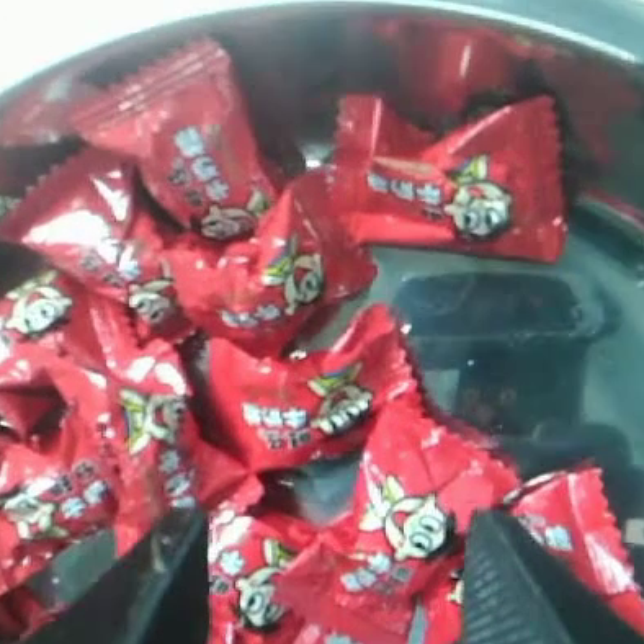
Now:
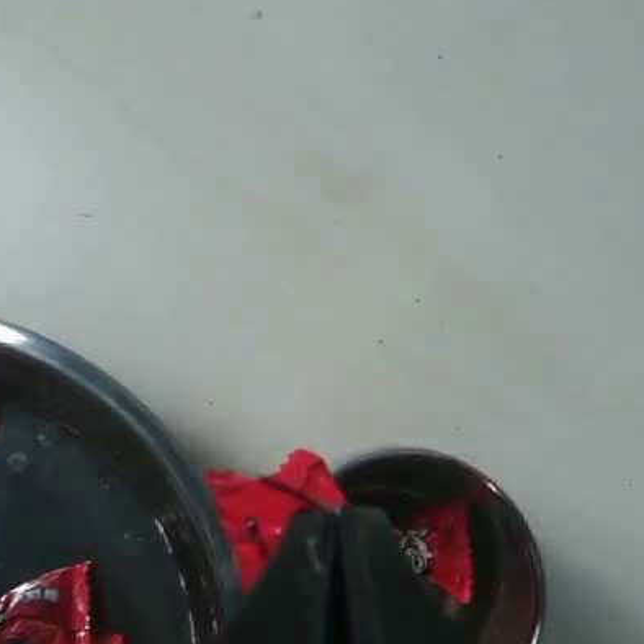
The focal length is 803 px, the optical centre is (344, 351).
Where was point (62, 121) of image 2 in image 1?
out of view
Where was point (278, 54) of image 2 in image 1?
out of view
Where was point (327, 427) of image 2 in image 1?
out of view
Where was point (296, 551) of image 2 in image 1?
on the gripper
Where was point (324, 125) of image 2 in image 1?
out of view
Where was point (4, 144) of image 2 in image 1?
out of view
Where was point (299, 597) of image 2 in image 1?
on the gripper
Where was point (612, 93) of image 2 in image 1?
out of view
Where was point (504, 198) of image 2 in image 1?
out of view
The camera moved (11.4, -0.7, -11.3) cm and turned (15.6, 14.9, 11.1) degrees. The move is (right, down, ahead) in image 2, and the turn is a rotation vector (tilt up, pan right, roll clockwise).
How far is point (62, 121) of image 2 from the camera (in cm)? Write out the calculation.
In image 1: out of view, so can't triangulate
Depth ≈ 29.6 cm
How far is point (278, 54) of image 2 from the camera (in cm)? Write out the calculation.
In image 1: out of view, so can't triangulate
Depth ≈ 30.7 cm
